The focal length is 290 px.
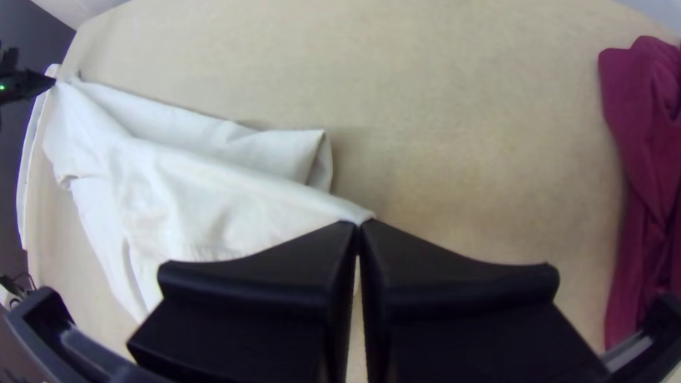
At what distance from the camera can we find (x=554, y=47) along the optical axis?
0.410ft

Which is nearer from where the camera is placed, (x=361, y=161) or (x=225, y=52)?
(x=361, y=161)

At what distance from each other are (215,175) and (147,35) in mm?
254

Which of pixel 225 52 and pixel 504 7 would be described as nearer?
pixel 504 7

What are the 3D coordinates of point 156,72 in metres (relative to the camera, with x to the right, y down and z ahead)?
(-0.190, -0.111, 0.228)

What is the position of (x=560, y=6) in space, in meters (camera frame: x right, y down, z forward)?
(0.154, -0.123, 0.122)

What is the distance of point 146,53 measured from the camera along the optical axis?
0.793ft

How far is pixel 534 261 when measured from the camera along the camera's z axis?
12.3cm

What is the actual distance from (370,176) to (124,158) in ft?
0.68

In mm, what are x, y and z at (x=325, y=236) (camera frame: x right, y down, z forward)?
(-4, 13, 80)

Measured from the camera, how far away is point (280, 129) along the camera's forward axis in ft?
0.57

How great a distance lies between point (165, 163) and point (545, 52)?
262mm

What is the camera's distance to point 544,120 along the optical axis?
12.7 cm

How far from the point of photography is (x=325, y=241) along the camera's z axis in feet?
0.25

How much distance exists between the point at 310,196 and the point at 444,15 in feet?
0.46

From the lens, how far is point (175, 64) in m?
0.22

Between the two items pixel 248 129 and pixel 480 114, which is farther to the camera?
pixel 248 129

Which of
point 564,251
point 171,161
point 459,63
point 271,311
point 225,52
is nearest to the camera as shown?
point 271,311

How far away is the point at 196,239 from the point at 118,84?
0.850 feet

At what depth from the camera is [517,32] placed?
0.437 feet

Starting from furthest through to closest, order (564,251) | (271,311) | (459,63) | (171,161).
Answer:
(171,161) → (459,63) → (564,251) → (271,311)

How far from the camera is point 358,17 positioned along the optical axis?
6.55 inches

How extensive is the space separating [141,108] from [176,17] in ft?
0.36
